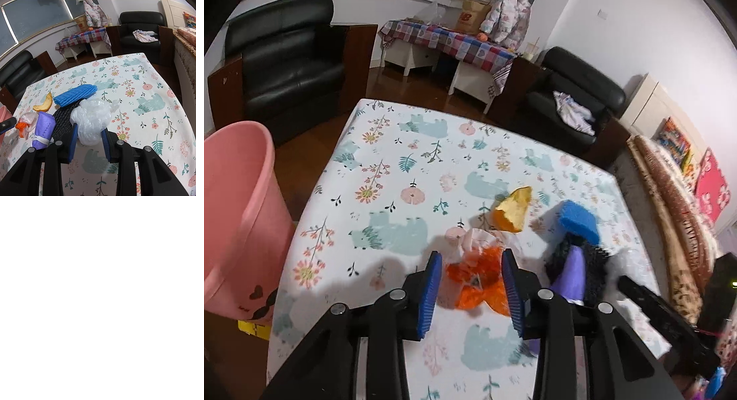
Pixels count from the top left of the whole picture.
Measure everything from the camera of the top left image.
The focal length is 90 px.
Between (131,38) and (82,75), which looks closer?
(82,75)

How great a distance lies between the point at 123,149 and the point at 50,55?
2.236 m

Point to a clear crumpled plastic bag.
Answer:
[92,119]

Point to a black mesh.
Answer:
(64, 122)

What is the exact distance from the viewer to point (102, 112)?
130 mm

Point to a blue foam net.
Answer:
[75, 94]

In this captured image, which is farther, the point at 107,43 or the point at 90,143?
the point at 107,43

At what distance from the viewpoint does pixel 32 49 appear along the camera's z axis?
1.334m

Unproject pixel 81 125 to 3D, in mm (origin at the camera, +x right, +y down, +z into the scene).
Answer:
(-21, 36, 113)

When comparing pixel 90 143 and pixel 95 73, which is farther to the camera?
pixel 95 73

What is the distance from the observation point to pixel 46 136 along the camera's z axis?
0.429 ft

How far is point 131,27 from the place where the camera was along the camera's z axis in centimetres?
115.6

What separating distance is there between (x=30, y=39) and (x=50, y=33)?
0.497 metres

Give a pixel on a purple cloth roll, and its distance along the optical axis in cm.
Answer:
[43,129], 13.3 cm

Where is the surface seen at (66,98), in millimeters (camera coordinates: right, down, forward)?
(-60, 2, 168)

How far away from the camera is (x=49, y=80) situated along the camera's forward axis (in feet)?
1.062

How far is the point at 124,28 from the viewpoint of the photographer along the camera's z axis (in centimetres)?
110.3

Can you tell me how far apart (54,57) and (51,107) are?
2076mm

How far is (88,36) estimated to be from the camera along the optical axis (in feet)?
4.300

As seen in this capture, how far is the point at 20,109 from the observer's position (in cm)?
26.1

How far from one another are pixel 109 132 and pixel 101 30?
1.471m
